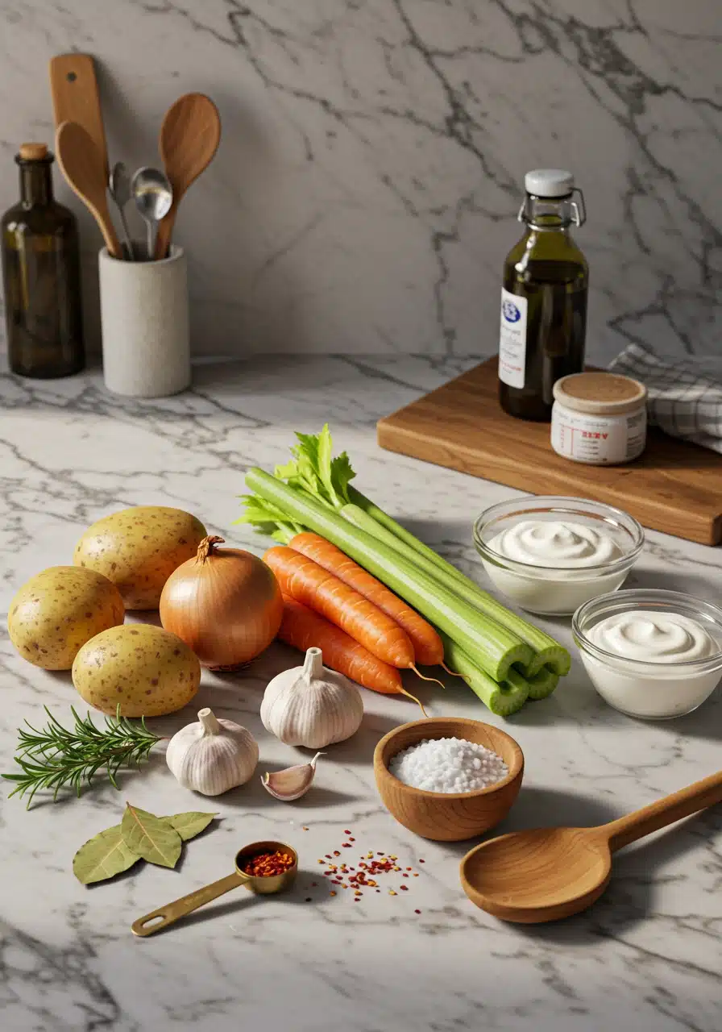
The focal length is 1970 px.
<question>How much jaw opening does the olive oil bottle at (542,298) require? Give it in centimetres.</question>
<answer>7</answer>
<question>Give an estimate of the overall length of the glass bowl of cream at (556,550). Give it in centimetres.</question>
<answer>12</answer>
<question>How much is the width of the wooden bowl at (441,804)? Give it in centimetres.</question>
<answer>9</answer>
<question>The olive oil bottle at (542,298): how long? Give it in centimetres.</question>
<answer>20</answer>
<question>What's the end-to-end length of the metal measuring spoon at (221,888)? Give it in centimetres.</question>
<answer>11</answer>
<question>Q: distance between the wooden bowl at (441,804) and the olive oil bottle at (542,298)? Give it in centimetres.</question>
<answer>55</answer>
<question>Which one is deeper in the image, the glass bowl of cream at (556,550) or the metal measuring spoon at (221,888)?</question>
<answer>glass bowl of cream</answer>
